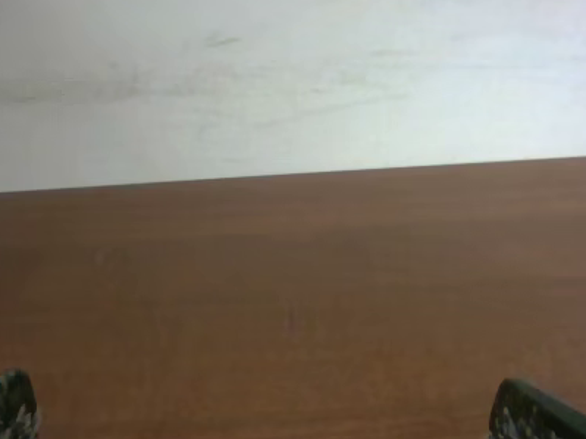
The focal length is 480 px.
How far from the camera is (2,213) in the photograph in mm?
569

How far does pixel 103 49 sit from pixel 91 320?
1.087 feet

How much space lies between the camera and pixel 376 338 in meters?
0.35

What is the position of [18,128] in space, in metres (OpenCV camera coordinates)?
(-0.348, -0.115, 0.590)

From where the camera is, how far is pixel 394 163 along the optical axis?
631 millimetres

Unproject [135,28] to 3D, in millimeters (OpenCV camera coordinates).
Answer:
(-180, -218, 541)

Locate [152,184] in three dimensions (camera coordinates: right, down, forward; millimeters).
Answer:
(-186, -46, 621)

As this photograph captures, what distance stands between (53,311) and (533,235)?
1.471ft

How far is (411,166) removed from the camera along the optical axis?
62.6 cm

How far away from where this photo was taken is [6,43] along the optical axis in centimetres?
54.2

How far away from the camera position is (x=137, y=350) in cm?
35.3

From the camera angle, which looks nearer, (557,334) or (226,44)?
(557,334)

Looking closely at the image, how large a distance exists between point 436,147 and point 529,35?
160mm

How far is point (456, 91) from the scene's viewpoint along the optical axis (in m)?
0.59

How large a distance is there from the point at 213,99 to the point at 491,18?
0.33m

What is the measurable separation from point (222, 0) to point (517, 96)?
1.213ft

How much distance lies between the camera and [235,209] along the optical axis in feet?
1.79

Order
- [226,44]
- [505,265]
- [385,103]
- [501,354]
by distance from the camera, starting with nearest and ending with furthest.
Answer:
[501,354]
[505,265]
[226,44]
[385,103]

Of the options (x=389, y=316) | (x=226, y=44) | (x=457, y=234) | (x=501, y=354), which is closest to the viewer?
(x=501, y=354)

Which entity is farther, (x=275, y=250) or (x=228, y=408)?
(x=275, y=250)

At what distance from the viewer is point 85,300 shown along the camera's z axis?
0.41 meters

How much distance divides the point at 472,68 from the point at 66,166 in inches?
20.56

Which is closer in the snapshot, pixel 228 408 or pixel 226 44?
pixel 228 408
